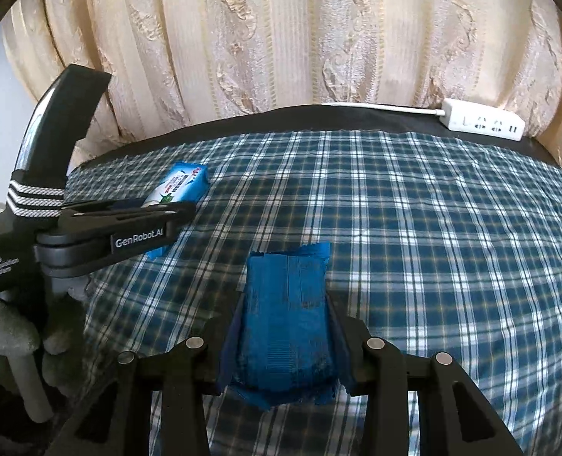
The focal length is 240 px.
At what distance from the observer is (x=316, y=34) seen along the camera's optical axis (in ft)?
0.794

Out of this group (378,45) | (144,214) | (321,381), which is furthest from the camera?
(378,45)

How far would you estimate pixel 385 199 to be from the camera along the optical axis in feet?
0.640

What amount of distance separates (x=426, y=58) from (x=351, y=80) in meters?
0.125

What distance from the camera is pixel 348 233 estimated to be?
17.8cm

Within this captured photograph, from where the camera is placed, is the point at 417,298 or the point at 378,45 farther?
the point at 378,45

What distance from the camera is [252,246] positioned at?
0.185 metres

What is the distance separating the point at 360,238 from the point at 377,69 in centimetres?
27.2

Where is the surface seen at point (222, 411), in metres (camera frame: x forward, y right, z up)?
(0.104, -0.035, -0.106)

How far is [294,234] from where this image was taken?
18.6cm

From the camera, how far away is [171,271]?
0.595ft

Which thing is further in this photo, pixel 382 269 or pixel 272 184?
pixel 272 184

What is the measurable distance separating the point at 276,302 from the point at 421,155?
0.240m

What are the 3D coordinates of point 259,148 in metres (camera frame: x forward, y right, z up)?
(0.290, -0.028, 0.102)

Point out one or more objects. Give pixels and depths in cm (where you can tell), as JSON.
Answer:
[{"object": "white power strip", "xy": [484, 123]}, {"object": "blue-and-white checked cloth", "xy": [437, 225], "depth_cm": 16.5}]

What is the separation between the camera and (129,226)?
0.099m

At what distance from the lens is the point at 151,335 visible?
143mm

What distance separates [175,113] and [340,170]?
329mm
